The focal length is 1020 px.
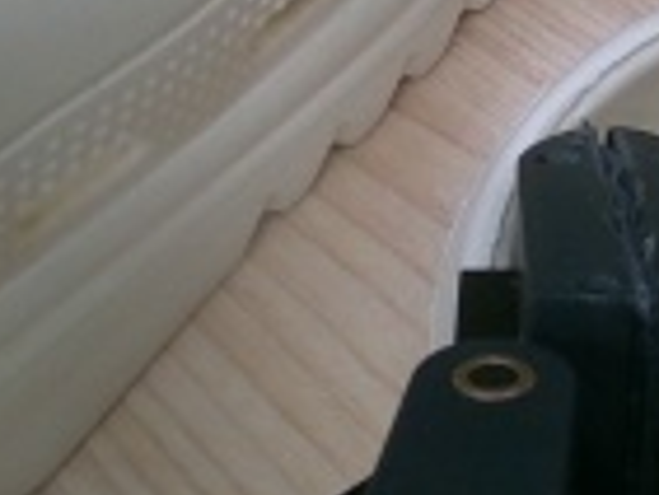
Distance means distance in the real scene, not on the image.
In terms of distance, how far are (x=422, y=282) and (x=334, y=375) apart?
0.019 metres

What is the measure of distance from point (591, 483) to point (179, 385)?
0.310 feet

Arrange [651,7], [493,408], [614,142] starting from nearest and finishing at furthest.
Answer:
1. [493,408]
2. [614,142]
3. [651,7]

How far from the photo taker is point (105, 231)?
14.2 cm

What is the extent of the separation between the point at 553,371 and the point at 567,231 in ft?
0.061

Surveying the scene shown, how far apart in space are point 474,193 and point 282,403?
4.3 centimetres

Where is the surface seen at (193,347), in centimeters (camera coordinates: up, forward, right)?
(-1.5, 16.6, -2.0)

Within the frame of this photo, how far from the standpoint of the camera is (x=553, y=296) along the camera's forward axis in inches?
3.14

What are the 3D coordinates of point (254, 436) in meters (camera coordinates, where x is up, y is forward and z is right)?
(-0.028, 0.159, -0.010)

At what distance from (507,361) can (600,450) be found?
0.043ft

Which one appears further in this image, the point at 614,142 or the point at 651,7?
the point at 651,7

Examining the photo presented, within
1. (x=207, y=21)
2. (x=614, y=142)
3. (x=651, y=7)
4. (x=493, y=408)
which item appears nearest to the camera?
(x=493, y=408)

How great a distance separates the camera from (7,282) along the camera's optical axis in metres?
0.136

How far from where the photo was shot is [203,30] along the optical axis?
0.130 metres

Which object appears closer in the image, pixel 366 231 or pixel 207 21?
pixel 207 21

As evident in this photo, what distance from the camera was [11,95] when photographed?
0.385ft

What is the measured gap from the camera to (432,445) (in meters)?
0.067

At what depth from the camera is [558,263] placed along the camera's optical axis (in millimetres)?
84

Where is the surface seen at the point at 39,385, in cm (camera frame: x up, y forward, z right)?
(-1.8, 15.0, -3.8)

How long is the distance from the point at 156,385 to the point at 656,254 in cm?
10.2

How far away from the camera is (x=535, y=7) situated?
16.5 cm

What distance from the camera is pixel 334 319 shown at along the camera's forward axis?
6.30 inches

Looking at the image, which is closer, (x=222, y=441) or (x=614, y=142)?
(x=614, y=142)
